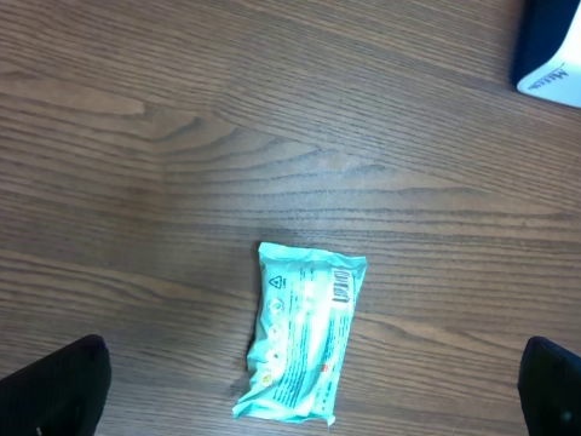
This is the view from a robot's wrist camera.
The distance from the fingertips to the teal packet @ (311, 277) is 8 inches.
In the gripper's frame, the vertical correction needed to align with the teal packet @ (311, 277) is 4 inches down.
